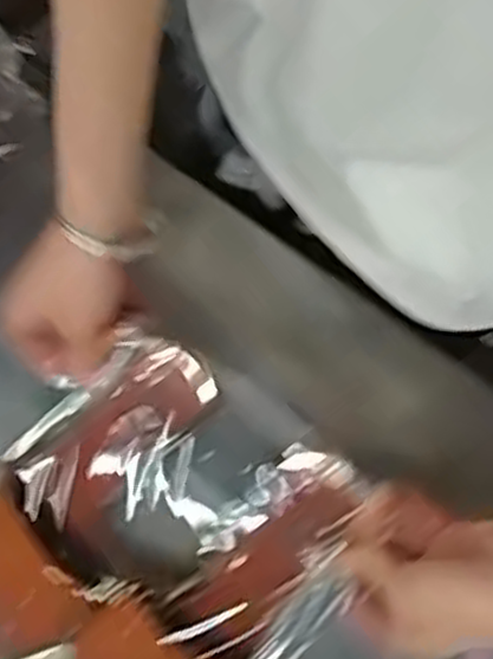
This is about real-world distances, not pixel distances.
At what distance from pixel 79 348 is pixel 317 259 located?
239 mm

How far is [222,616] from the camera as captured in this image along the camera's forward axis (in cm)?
49.3

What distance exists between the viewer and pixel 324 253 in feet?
2.181

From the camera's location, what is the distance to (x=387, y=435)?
0.638 m

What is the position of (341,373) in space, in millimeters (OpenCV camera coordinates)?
(68, 31, 655)

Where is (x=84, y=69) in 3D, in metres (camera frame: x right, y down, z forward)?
(-0.081, -0.130, 0.422)

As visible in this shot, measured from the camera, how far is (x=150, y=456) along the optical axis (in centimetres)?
47.8

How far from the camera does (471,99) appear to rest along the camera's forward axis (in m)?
0.325

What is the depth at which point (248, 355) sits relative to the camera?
0.650 meters

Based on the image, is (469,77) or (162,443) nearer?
(469,77)

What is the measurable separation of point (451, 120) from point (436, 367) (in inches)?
13.15

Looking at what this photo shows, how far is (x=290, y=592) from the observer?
1.634 ft

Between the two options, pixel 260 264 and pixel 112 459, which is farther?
pixel 260 264

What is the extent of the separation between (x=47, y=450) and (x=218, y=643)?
139 mm

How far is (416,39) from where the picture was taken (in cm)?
31.8

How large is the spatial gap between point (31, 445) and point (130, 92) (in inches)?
8.38

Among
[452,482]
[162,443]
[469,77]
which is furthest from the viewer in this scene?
[452,482]

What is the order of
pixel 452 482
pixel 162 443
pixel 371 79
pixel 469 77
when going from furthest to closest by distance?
pixel 452 482 > pixel 162 443 > pixel 371 79 > pixel 469 77

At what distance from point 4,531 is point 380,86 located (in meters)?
0.342

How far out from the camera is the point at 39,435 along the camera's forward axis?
20.06 inches

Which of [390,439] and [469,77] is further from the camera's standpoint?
[390,439]

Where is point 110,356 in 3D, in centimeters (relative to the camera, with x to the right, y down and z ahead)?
(-7.8, 1.5, 49.9)

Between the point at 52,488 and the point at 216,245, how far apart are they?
0.772 feet
